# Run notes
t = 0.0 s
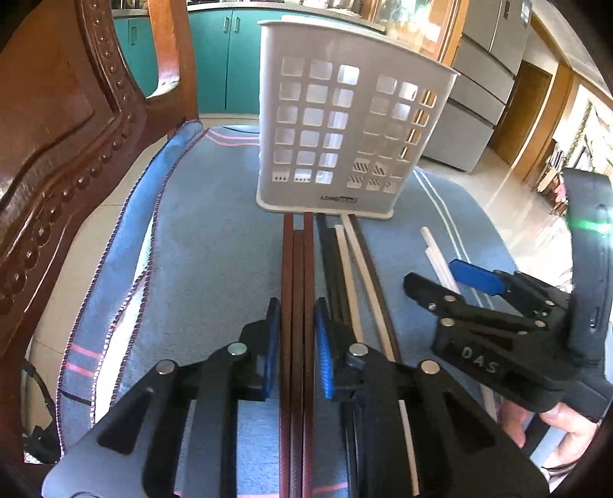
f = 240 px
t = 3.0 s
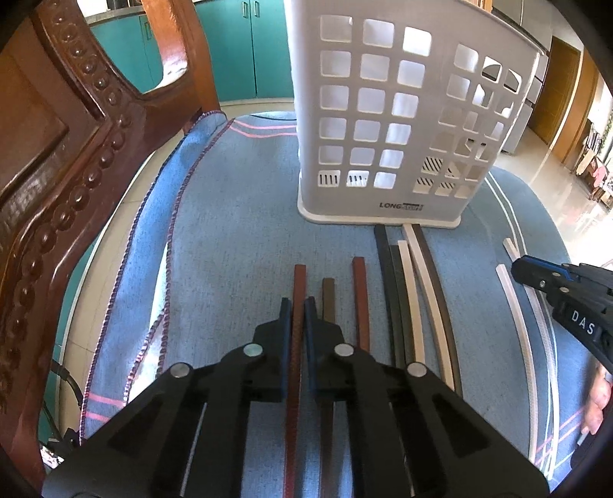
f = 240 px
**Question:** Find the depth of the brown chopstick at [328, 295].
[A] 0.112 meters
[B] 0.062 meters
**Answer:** A

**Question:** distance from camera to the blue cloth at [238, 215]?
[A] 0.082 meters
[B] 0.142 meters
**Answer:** B

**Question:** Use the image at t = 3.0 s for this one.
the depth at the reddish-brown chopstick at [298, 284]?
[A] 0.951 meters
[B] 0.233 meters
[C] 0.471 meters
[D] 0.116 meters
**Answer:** D

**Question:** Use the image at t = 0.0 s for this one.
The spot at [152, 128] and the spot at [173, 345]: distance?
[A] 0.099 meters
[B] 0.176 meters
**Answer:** B

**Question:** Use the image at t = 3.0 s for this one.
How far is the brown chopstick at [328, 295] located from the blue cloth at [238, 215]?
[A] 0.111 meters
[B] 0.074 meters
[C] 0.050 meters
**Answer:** B

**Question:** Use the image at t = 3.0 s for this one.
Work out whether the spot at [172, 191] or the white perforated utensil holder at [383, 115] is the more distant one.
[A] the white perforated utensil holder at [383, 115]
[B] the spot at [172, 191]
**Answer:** B

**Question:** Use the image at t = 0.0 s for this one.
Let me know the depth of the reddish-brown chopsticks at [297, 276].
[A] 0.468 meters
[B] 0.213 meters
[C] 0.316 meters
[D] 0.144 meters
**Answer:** D

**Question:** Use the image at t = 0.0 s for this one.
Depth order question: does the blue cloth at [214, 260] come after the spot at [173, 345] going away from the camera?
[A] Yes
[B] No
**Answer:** A

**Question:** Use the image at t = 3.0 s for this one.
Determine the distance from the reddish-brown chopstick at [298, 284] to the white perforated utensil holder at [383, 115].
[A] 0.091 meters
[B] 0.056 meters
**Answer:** A

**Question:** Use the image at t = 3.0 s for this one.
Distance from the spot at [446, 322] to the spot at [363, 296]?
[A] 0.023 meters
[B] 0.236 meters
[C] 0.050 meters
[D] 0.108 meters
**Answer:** C

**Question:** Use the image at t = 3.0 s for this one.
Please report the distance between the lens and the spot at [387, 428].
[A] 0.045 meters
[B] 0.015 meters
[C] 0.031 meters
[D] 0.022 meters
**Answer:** A

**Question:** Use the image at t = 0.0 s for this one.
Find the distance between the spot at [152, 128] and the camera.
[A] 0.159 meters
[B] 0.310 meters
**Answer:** A

